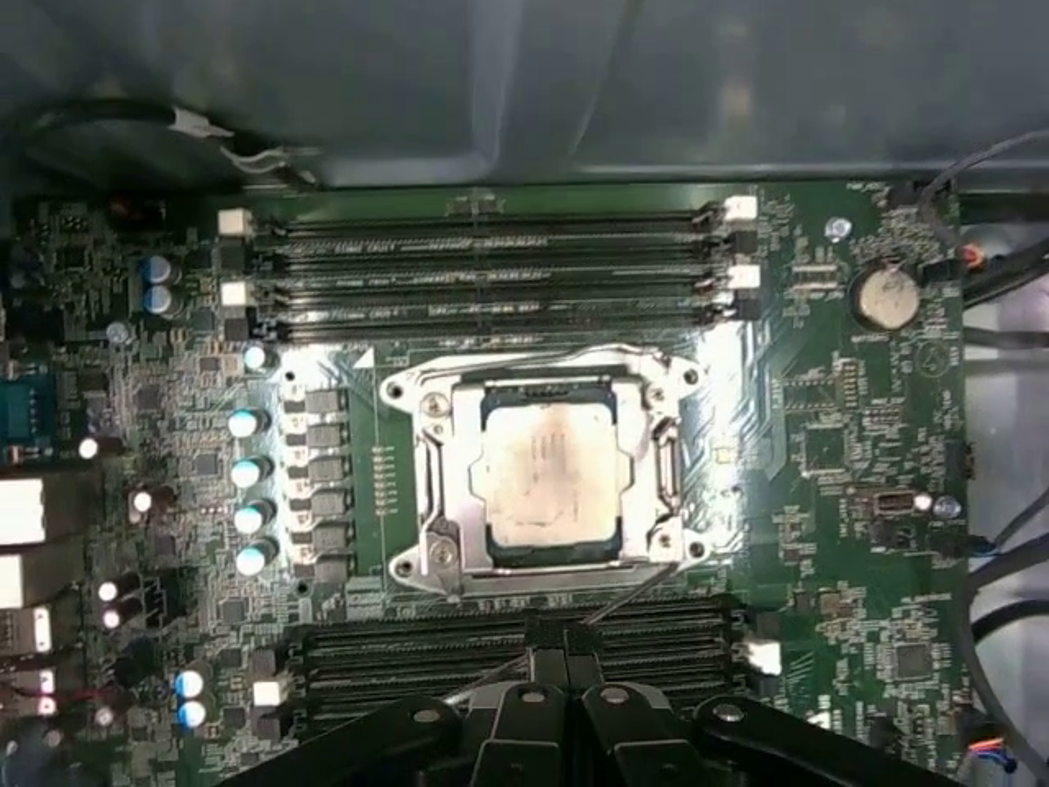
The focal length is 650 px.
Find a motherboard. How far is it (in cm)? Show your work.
Location: (333, 435)
Opposite edges: (476, 189), (486, 669)
Size in pixels = √((486 − 476)² + (669 − 189)²) = 480 px
Actual size ≈ 15.2 cm
Depth = focal length × actual size / size in pixels = 650 × 15.2 / 480 = 20.6 cm
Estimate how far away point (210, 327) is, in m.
0.200
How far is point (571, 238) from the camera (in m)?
0.206
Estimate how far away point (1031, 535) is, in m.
0.236
